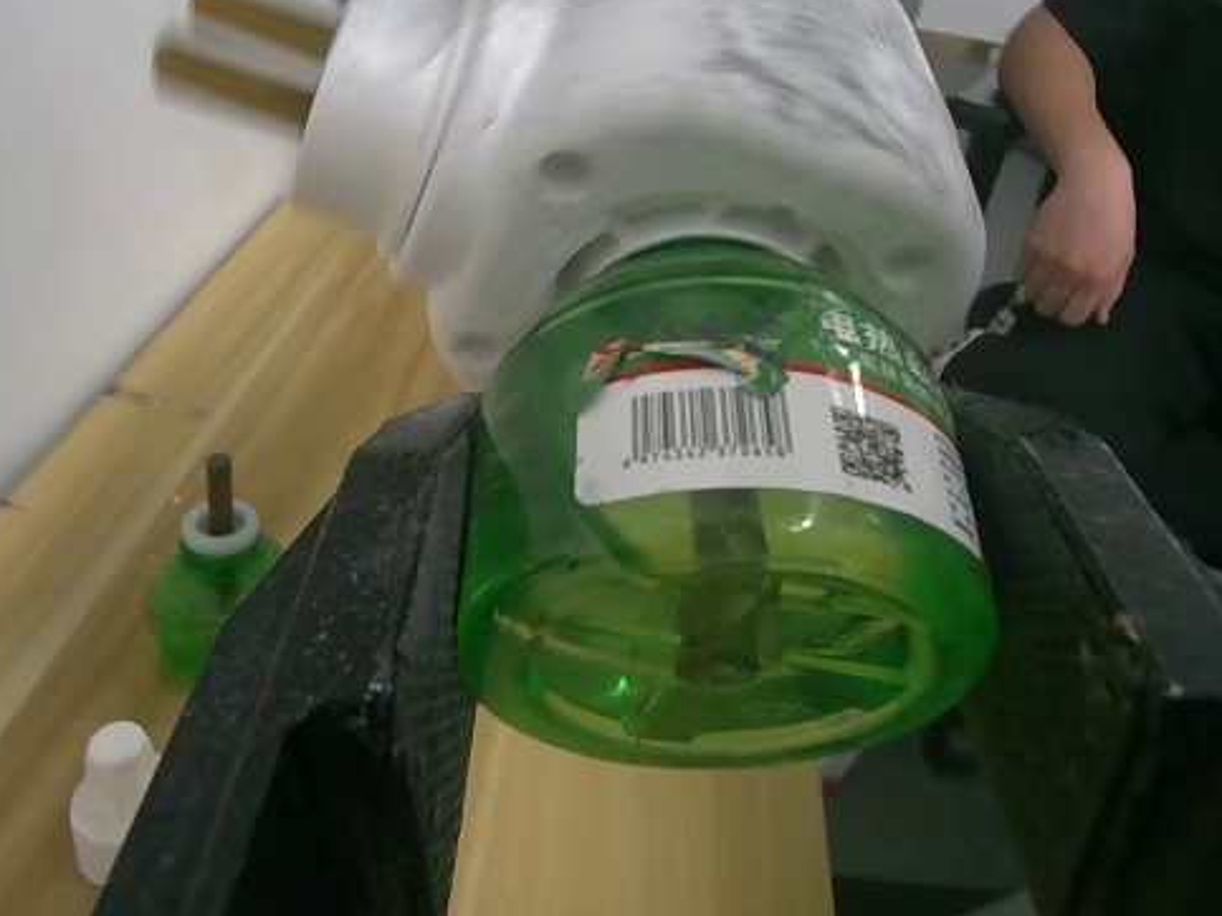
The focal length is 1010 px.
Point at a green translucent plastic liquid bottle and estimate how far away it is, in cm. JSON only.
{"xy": [724, 568], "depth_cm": 6.1}
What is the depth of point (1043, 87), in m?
0.937
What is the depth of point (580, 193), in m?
0.089
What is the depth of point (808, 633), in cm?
7.0
